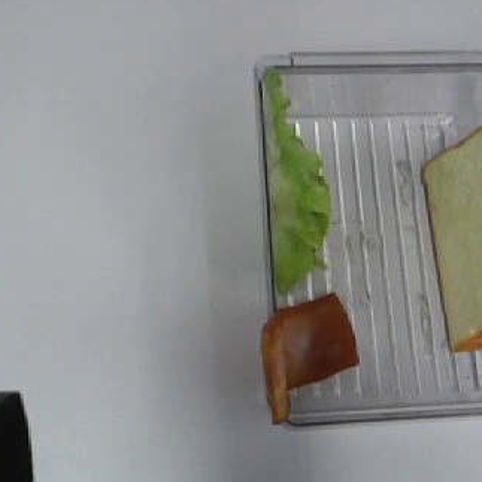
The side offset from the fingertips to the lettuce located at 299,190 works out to 1.9 centimetres right.
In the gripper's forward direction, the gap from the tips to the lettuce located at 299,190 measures 22.2 centimetres.
